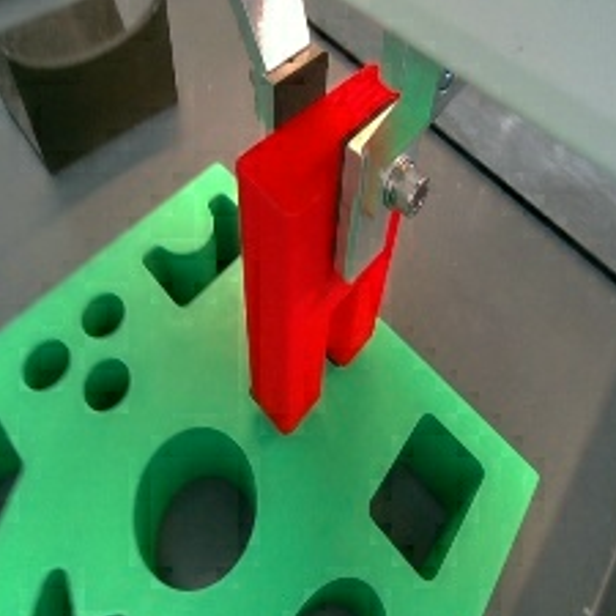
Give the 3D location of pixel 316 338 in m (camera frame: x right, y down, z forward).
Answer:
(0.003, 0.009, 0.166)

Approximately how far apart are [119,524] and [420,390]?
0.484 feet

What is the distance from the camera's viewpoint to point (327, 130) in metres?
0.132

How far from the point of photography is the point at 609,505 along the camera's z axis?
0.254 m

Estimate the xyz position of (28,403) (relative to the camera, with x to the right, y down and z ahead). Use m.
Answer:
(-0.130, 0.034, 0.195)

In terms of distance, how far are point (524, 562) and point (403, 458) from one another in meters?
0.075

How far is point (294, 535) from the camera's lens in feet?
0.597

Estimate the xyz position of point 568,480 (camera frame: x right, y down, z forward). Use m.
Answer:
(0.155, 0.077, 0.258)

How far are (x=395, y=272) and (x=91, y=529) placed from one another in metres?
0.230

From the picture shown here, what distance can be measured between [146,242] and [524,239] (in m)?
0.286

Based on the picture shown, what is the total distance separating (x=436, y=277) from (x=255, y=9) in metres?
0.237

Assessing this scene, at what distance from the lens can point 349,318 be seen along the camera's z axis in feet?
0.639

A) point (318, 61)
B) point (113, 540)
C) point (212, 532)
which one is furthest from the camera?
point (212, 532)

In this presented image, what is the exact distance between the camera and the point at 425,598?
177 millimetres

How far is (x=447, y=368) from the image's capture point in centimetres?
28.6

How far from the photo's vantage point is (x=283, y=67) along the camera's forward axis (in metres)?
0.125

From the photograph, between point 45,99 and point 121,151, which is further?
point 121,151

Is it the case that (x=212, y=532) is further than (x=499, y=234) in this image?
No

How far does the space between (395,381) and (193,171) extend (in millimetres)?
218

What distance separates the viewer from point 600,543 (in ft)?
0.799

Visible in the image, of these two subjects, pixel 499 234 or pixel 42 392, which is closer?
pixel 42 392

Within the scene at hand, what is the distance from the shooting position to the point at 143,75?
1.135ft

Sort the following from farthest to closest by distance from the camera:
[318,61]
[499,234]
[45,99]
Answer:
[499,234] > [45,99] > [318,61]
